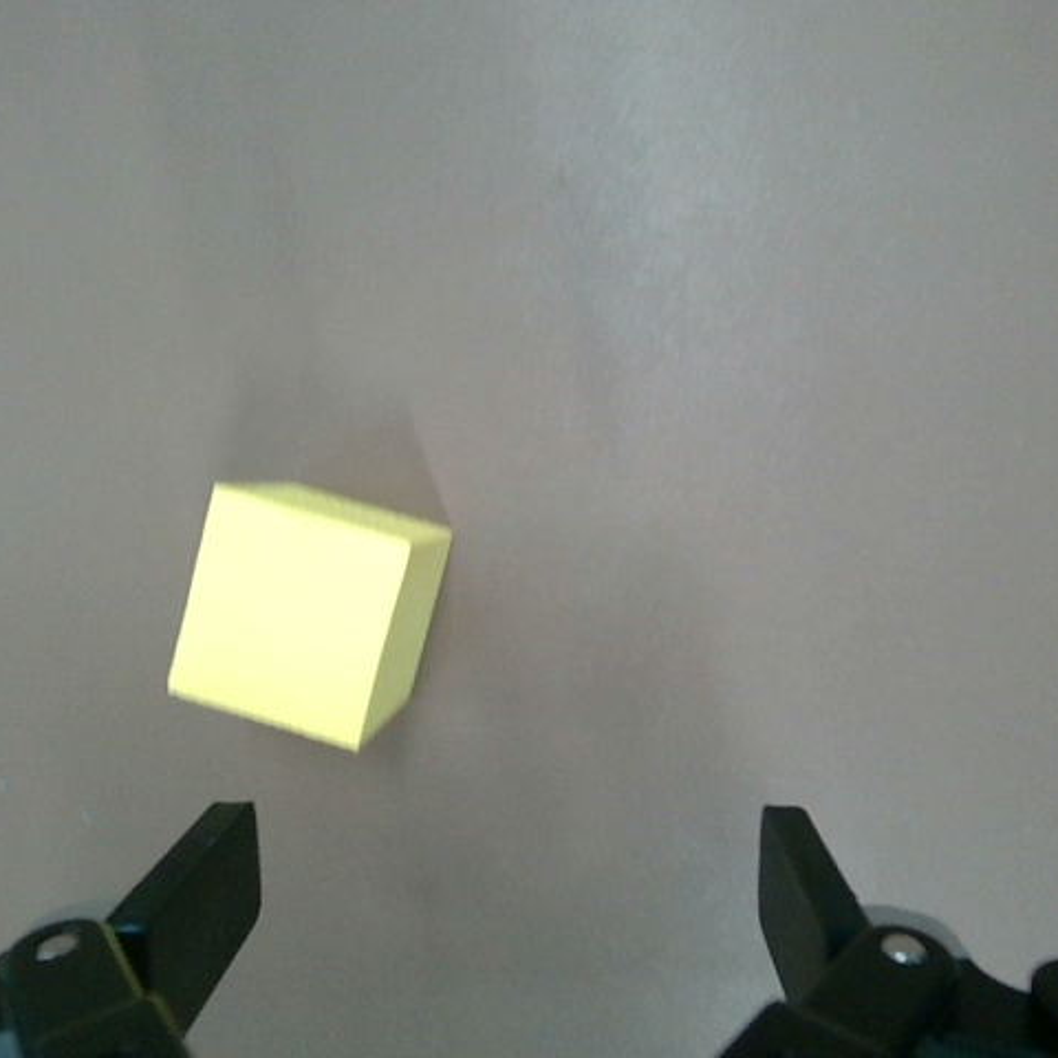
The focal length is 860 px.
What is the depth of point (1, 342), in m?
0.307
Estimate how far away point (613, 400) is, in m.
0.294
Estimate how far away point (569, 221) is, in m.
0.291
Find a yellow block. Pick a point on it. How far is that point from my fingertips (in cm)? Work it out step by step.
Where the fingertips would meet: at (508, 861), depth ≈ 16.4 cm
Yellow block: at (314, 594), depth ≈ 24.5 cm
Forward = object depth - fingertip depth = 24.5 - 16.4 = 8.1 cm
Right of the fingertips ≈ -6.1 cm
Down from the fingertips ≈ -4.6 cm
Distance = √(forward² + right² + down²) = √(8.1² + (-6.1)² + (-4.6)²) = 11.1 cm
